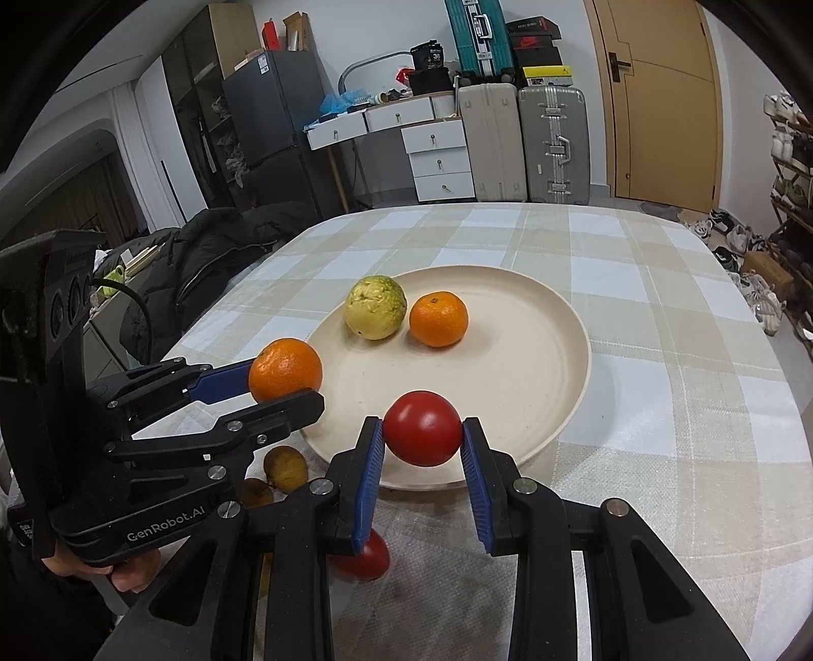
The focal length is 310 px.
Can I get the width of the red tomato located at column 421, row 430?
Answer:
About 3.1 centimeters, judging by the image.
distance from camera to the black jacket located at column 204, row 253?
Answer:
That's 67.3 centimeters.
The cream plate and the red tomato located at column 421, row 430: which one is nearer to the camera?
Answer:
Should be the red tomato.
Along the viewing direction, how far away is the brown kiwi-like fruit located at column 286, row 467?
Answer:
Around 16.1 centimeters.
